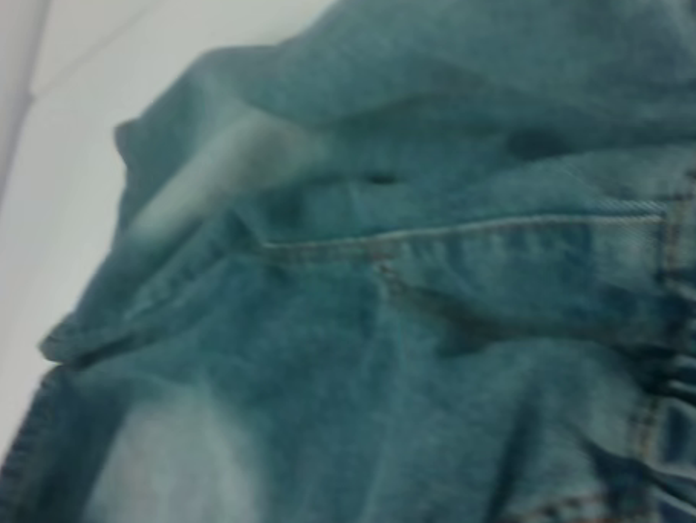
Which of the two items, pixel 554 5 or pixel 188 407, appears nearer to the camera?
pixel 554 5

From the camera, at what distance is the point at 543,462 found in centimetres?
26.4

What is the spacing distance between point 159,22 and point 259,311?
336 millimetres

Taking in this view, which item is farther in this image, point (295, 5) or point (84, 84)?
point (84, 84)

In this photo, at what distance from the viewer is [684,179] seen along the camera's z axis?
0.24 meters

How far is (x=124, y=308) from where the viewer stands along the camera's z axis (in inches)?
20.53

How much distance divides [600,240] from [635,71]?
0.05m

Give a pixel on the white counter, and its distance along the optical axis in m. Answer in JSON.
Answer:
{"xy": [115, 35], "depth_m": 0.736}

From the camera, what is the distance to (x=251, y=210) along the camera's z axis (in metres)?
0.41

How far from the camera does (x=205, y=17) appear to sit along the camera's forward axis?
0.59 meters

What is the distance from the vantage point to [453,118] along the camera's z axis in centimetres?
32.3

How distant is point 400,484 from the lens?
11.73 inches

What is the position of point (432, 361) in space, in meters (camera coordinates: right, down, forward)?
(0.028, 0.033, 0.309)

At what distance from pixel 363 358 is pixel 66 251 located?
1.347 feet

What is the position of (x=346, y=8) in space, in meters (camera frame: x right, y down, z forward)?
(-0.001, -0.098, 0.358)

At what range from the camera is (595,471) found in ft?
0.83

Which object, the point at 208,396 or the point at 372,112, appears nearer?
the point at 372,112

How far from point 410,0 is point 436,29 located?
1.9 cm
